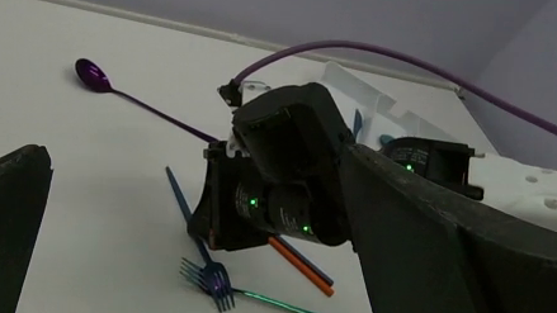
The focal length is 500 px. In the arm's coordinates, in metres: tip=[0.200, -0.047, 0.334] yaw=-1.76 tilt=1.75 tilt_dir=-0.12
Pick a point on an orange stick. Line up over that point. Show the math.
Orange stick: at (281, 250)
Spot straight below the gripper: below the picture
Offset right in the picture ≈ 0.211 m
Offset up in the picture ≈ 0.210 m
Picture right, in the arm's axes = (cos(yaw), sin(yaw)) = (cos(-1.76), sin(-1.76)) = (-0.188, -0.982)
Picture up, in the arm's axes = (-sin(yaw), cos(yaw)) = (0.982, -0.188)
Move = offset right × picture right + offset up × picture up = 0.211 × (-0.188, -0.982) + 0.210 × (0.982, -0.188) = (0.167, -0.247) m
New position = tip + move = (0.200, -0.047) + (0.167, -0.247) = (0.367, -0.294) m
Length of the move = √(0.167² + (-0.247)²) = 0.298 m
Lined up before the move (within 0.02 m)? 0.298 ≥ 0.02, so no
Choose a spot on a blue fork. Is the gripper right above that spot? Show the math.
Blue fork: at (216, 276)
Spot straight below the gripper: below the picture
Offset right in the picture ≈ 0.127 m
Offset up in the picture ≈ 0.152 m
Picture right, in the arm's axes = (cos(yaw), sin(yaw)) = (cos(-1.76), sin(-1.76)) = (-0.188, -0.982)
Picture up, in the arm's axes = (-sin(yaw), cos(yaw)) = (0.982, -0.188)
Move = offset right × picture right + offset up × picture up = 0.127 × (-0.188, -0.982) + 0.152 × (0.982, -0.188) = (0.125, -0.153) m
New position = tip + move = (0.200, -0.047) + (0.125, -0.153) = (0.325, -0.200) m
Length of the move = √(0.125² + (-0.153)²) = 0.198 m
Lined up (within 0.02 m)? 0.198 ≥ 0.02, so no
